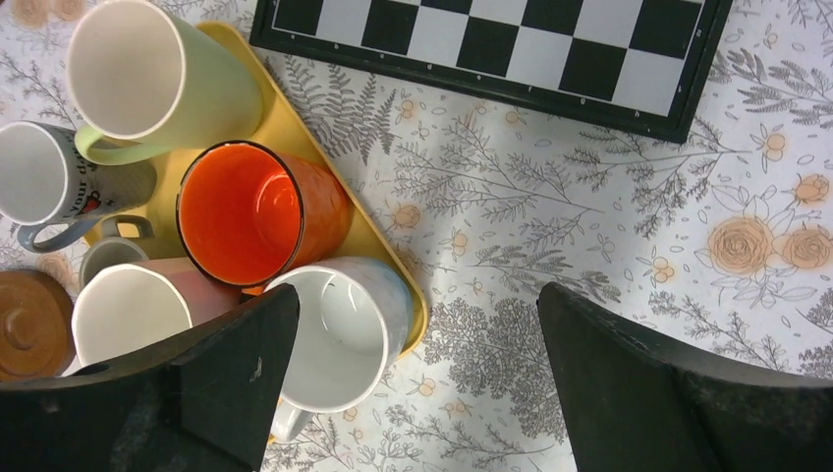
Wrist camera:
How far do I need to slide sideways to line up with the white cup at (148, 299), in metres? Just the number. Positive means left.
0.167
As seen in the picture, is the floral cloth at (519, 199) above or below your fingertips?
above
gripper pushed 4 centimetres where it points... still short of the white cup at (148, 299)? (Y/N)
Y
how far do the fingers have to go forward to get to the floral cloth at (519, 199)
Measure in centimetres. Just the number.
14.1
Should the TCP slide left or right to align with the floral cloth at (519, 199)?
right
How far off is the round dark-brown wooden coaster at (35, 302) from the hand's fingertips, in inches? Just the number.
16.7
